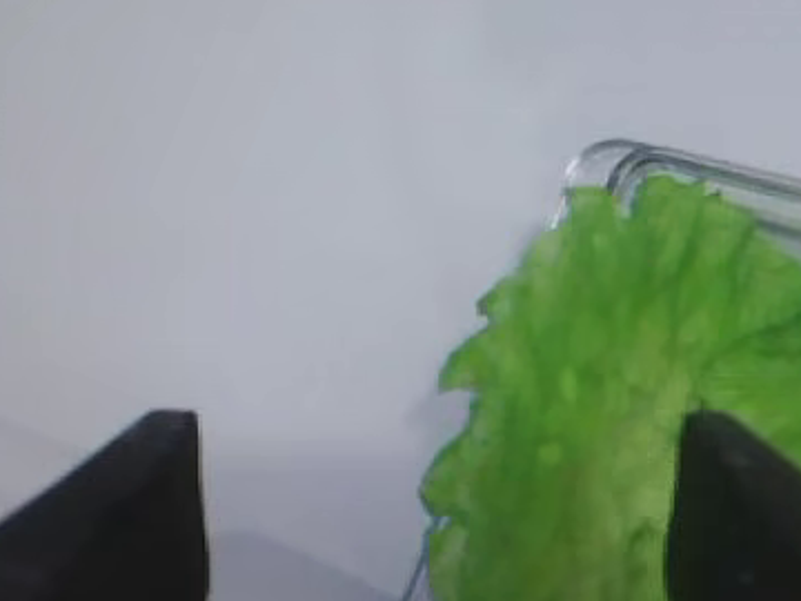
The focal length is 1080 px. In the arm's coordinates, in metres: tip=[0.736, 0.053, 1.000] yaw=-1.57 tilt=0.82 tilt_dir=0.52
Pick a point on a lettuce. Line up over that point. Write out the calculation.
Lettuce: at (648, 312)
Where the gripper would land: (745, 557)
Error right in the image ~ 0.001 m
Error up in the image ~ 0.041 m
Image right, in the arm's axes = (cos(yaw), sin(yaw)) = (cos(-1.57), sin(-1.57)) = (0.001, -1.000)
Image up, in the arm's axes = (-sin(yaw), cos(yaw)) = (1.000, 0.001)
Move = error right * image right + error up * image up = 0.001 * (0.001, -1.000) + 0.041 * (1.000, 0.001) = (0.041, -0.001) m
Goal = tip + move = (0.736, 0.053) + (0.041, -0.001) = (0.777, 0.052) m
Length of the move = sqrt(0.041**2 + (-0.001)**2) = 0.041 m
Lined up before the move (within 0.02 m)? 0.041 >= 0.02, so no
